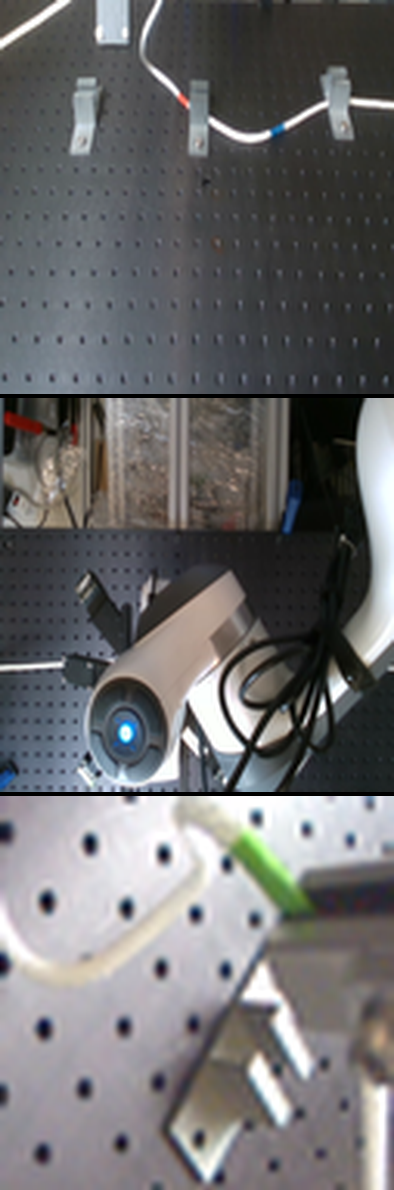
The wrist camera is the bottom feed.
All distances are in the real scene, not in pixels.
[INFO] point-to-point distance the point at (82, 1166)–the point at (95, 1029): 4.1cm
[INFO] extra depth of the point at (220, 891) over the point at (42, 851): 5.5cm
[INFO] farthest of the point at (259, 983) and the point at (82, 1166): the point at (259, 983)
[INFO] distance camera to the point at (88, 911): 25.7cm
